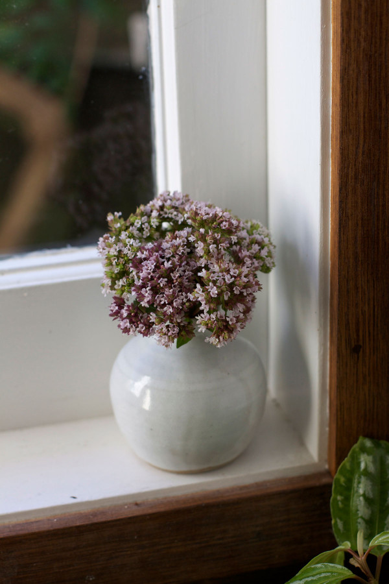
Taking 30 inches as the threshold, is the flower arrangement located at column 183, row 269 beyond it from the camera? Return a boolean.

false

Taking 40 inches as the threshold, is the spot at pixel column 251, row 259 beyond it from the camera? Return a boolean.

false

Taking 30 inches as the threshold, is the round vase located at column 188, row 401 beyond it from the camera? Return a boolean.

false

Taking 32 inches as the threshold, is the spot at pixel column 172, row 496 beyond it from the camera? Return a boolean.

false

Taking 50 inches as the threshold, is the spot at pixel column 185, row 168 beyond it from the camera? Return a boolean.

false

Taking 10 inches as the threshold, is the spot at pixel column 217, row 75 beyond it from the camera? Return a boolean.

true

